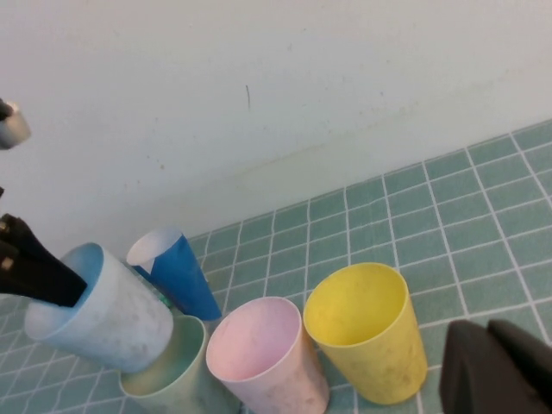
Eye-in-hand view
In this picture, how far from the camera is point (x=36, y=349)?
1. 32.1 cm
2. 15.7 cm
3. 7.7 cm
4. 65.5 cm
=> 4. 65.5 cm
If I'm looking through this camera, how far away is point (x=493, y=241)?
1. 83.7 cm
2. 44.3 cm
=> 2. 44.3 cm
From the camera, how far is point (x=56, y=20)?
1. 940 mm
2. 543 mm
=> 2. 543 mm
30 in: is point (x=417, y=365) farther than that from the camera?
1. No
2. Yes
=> 1. No
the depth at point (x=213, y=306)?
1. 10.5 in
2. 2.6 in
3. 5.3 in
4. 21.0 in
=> 4. 21.0 in
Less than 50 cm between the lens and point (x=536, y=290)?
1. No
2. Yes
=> 2. Yes
